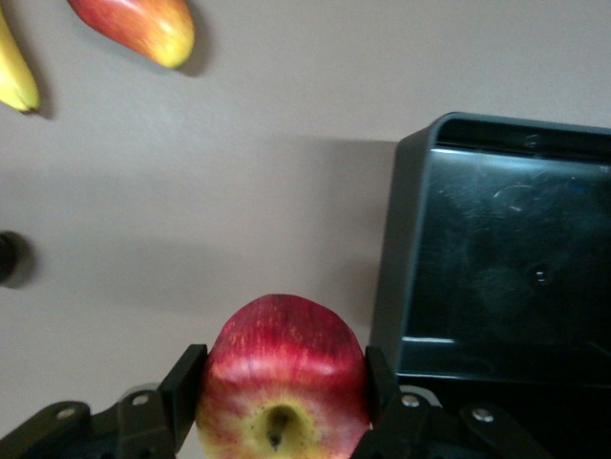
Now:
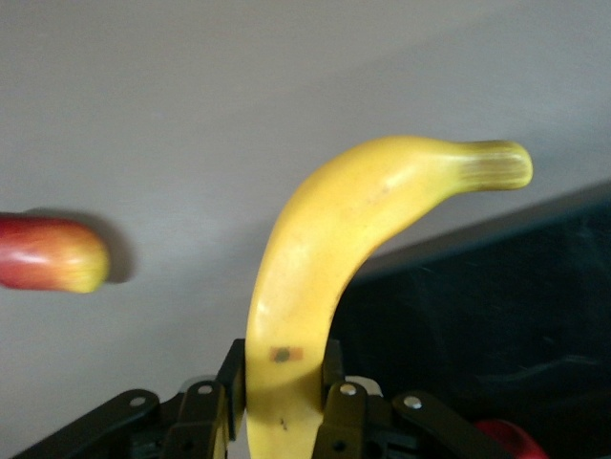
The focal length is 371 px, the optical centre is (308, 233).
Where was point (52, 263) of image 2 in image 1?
[146, 15]
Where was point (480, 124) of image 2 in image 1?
[573, 66]
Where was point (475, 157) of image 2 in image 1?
out of view
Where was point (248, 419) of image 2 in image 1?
moved
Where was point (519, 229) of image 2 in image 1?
[559, 170]
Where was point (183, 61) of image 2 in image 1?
out of view
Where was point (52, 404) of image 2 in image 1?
[75, 167]
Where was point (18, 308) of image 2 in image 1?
[73, 59]
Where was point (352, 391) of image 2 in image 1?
on the gripper
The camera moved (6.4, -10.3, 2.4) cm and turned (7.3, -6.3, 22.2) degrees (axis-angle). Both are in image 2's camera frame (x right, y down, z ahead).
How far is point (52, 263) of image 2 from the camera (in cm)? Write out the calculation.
Same point in image 1: (146, 15)
Lens distortion: small
Corrected for the turn = (146, 15) rotated by (-7.3, 6.3, -22.2) degrees = (145, 143)
Disparity in y = 143 - 263 = -120 px
Pixels from centre = 143 - 233 = -90 px
Depth = (focal length * move down - pixels from centre * move ahead) / disparity = (371 * (-10.3) - (-90) * 2.4) / (-120) = (-3821.3 - (-216)) / (-120) = -3605.3 / (-120) = 30.0 cm
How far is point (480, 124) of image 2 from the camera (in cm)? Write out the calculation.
Same point in image 1: (573, 66)
Lens distortion: small
Corrected for the turn = (573, 66) rotated by (-7.3, 6.3, -22.2) degrees = (541, 15)
Disparity in y = 15 - 124 = -109 px
Pixels from centre = 15 - 233 = -218 px
Depth = (focal length * move down - pixels from centre * move ahead) / disparity = (371 * (-10.3) - (-218) * 2.4) / (-109) = (-3821.3 - (-523.2)) / (-109) = -3298.1 / (-109) = 30.3 cm
